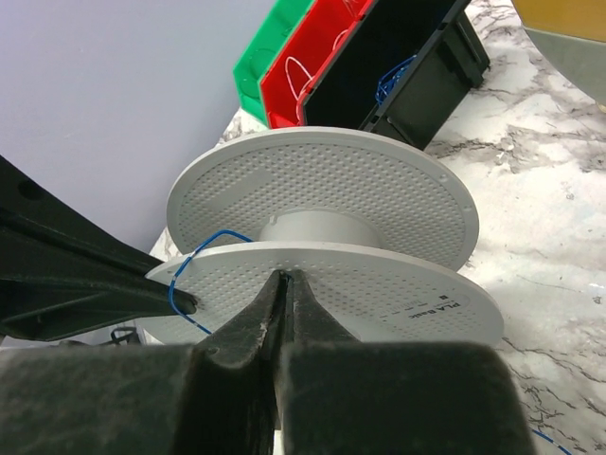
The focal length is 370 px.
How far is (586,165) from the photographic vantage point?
0.842 ft

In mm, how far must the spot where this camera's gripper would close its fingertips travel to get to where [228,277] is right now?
27

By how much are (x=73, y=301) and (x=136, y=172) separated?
0.610m

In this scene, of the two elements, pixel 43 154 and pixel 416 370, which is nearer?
pixel 416 370

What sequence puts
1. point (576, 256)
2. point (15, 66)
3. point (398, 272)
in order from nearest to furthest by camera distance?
1. point (398, 272)
2. point (576, 256)
3. point (15, 66)

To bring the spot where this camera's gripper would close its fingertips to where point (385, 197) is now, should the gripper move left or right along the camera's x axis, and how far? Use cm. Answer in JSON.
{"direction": "right", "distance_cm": 4.4}

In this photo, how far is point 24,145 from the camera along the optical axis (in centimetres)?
60.3

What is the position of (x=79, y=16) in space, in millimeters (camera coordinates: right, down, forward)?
(-353, -332, 571)

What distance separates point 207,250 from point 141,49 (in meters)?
0.628

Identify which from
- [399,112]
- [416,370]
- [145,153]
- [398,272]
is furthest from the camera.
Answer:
[145,153]

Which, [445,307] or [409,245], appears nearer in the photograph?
[445,307]

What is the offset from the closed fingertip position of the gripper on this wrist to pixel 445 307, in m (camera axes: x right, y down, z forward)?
(0.065, 0.013, 0.008)

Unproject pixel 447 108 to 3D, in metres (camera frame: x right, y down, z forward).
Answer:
(0.133, -0.114, 0.347)

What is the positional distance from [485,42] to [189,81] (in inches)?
20.42

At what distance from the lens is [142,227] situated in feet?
2.486

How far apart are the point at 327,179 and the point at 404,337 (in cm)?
8.7

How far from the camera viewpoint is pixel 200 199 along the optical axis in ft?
0.637

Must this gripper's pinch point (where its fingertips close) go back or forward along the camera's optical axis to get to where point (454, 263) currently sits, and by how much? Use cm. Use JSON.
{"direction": "forward", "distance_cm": 6.2}

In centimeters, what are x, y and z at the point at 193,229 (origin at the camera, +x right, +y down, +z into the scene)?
(-6.4, 0.0, 21.2)

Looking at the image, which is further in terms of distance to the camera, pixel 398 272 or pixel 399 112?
pixel 399 112

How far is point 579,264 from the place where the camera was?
0.238 meters

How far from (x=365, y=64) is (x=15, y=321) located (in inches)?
14.80

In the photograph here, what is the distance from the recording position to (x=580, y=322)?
8.89 inches

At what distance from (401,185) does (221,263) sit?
0.089 meters

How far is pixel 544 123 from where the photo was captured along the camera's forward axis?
0.288 m

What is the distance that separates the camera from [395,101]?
302 millimetres

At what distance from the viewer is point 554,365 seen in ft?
0.744
